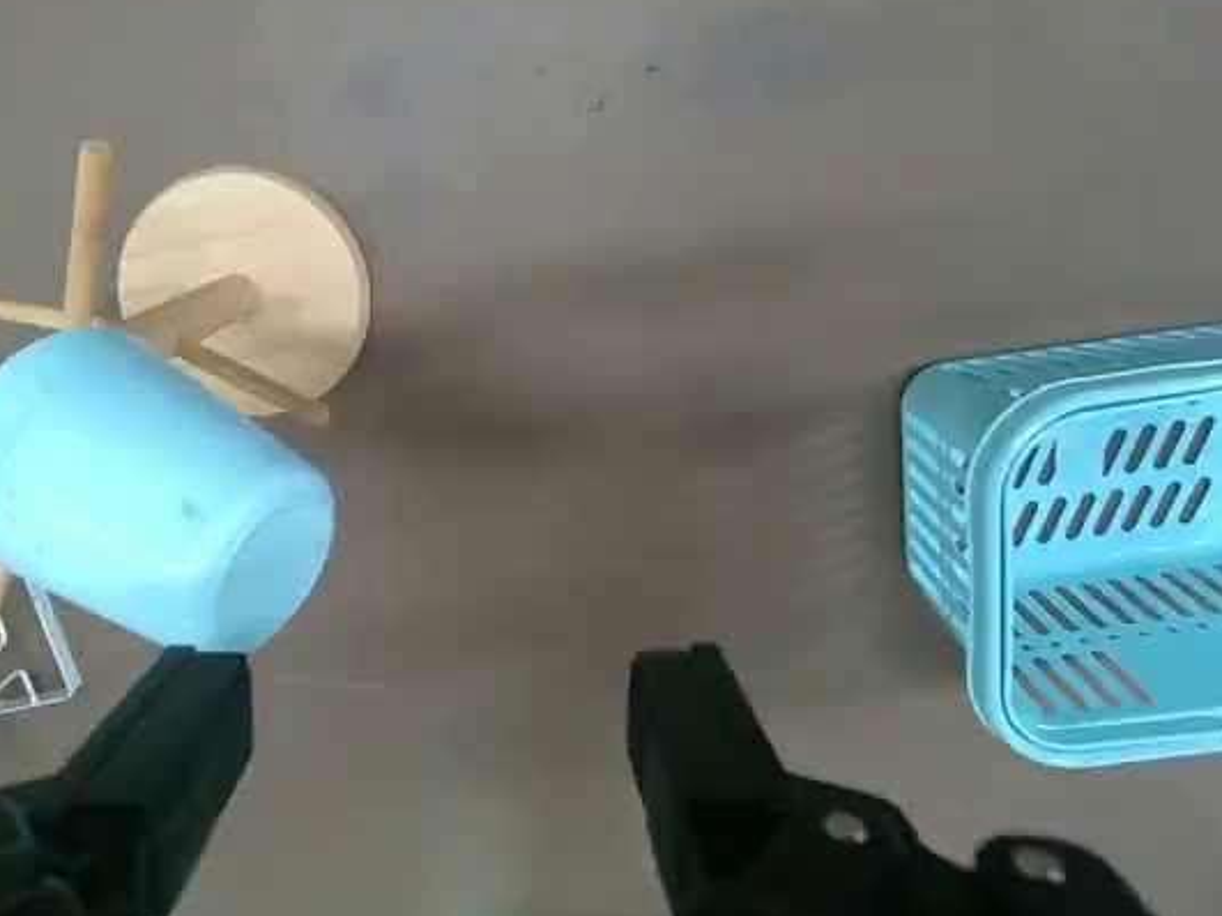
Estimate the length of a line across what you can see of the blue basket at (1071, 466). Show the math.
True span ≈ 24.2 cm
Opposite edges: (1066, 346), (1066, 765)
Apparent span = 765 − 346 = 419 px
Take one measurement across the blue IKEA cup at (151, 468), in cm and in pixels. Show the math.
True span ≈ 6.6 cm
Opposite edges: (85, 605), (195, 380)
Apparent span = √((195 − 85)² + (605 − 380)²) = 250 px
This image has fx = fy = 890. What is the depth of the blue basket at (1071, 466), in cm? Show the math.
Depth = focal length × true span / apparent span = 890 × 24.2 / 419 = 51.4 cm
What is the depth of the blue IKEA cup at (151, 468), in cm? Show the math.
Depth = focal length × true span / apparent span = 890 × 6.6 / 250 = 23.5 cm
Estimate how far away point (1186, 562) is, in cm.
57.4
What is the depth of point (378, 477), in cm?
57.2
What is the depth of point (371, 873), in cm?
65.2
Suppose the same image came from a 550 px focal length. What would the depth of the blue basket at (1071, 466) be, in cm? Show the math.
Depth = focal length × true span / apparent span = 550 × 24.2 / 419 = 31.8 cm
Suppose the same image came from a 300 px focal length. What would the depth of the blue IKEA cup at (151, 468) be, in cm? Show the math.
Depth = focal length × true span / apparent span = 300 × 6.6 / 250 = 7.9 cm
